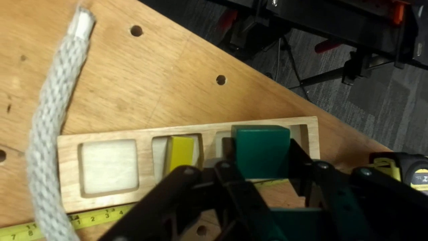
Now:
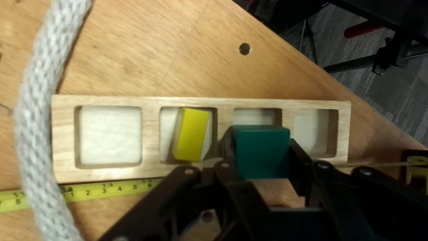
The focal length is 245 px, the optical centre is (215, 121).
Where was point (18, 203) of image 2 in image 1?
[30, 234]
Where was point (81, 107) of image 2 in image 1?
[83, 144]
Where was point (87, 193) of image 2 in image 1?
[92, 219]
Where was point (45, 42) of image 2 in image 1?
[50, 92]
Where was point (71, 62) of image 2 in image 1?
[72, 106]
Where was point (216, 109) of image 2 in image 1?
[200, 134]
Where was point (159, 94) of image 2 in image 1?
[150, 125]
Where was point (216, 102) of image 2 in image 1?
[200, 128]
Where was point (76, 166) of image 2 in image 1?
[81, 196]
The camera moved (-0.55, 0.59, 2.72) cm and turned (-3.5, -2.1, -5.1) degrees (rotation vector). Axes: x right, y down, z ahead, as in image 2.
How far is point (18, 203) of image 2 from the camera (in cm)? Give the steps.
In image 1: (30, 234)
Lens distortion: small
Without the rotation = (30, 234) rotated by (3.5, 2.1, 5.1) degrees = (40, 198)
Shift in x = 40 - 18 = 22 px
Pixels from centre = 40 - 215 = -175 px
Depth = (focal length × move right - pixels from centre × move ahead) / shift = (245 × (-0.55) - (-175) × 2.72) / 22 = (-134.75 - (-476)) / 22 = 341.25 / 22 = 15.5 cm
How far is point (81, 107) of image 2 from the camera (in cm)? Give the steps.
In image 1: (83, 144)
Lens distortion: small
Without the rotation = (83, 144) rotated by (3.5, 2.1, 5.1) degrees = (94, 118)
Shift in x = 94 - 81 = 13 px
Pixels from centre = 94 - 215 = -121 px
Depth = (focal length × move right - pixels from centre × move ahead) / shift = (245 × (-0.55) - (-121) × 2.72) / 13 = (-134.75 - (-329.12)) / 13 = 194.37 / 13 = 15.0 cm
